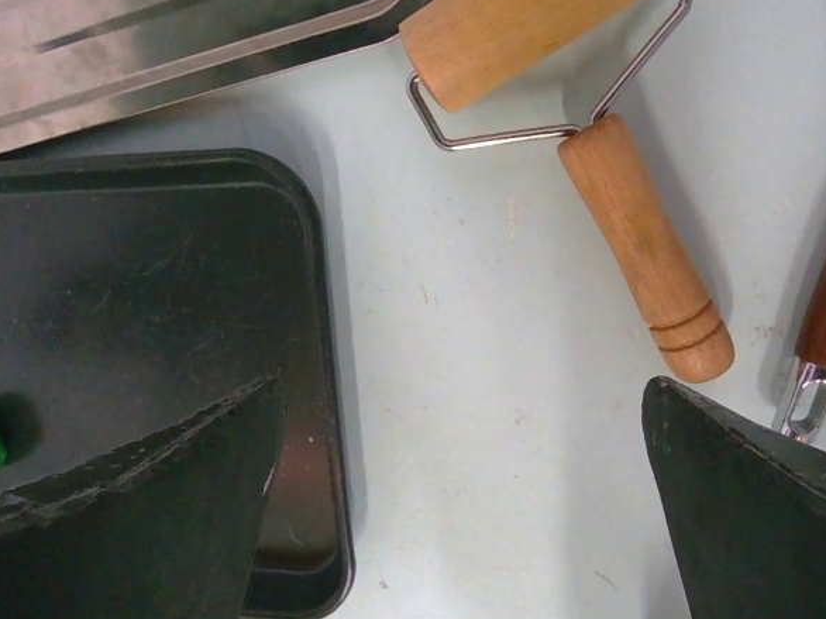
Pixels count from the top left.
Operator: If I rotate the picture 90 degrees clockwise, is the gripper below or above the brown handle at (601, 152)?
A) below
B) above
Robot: B
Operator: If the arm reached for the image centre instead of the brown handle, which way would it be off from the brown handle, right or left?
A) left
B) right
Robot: A
